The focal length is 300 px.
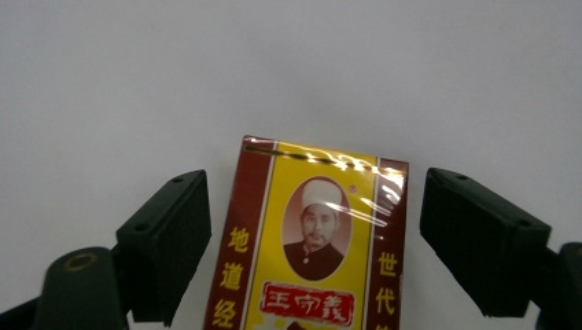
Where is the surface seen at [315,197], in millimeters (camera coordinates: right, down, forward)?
(8, 11, 100)

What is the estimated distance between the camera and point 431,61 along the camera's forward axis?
5.78 inches

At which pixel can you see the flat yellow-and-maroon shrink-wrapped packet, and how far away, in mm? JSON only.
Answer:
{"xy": [312, 241], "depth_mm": 96}

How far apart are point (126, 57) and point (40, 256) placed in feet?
0.302

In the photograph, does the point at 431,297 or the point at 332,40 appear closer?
the point at 431,297

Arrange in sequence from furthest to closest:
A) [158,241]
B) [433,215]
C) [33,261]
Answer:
[33,261]
[433,215]
[158,241]

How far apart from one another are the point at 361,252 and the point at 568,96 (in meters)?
0.138

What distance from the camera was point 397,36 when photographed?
0.150 m

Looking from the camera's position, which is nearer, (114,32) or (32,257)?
(32,257)

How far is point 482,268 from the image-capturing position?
0.233 feet

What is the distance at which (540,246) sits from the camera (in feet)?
0.208

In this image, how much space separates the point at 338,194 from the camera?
10.1 centimetres

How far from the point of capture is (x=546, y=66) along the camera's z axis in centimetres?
15.0

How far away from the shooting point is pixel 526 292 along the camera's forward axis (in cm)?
6.7

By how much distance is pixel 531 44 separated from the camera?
153mm

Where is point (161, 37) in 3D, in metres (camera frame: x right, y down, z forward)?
(-0.062, -0.061, 0.143)

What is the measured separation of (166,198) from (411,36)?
139 millimetres

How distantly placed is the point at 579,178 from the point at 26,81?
25.4 cm
